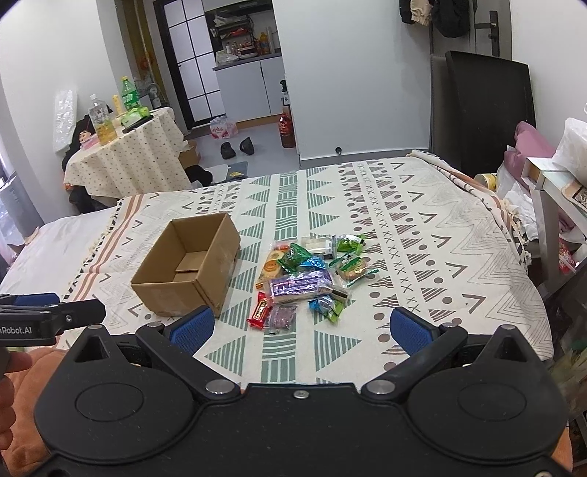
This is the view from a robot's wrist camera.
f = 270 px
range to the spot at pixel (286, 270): 20.3 inches.
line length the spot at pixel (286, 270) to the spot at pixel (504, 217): 19.4 inches.
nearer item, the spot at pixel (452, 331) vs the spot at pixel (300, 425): The spot at pixel (300, 425).
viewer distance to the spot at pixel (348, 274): 18.8 inches.
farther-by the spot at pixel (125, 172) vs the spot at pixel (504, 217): 17.5 inches.
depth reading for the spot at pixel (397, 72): 54.4 inches.
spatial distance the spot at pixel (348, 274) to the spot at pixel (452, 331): 15.8 inches.
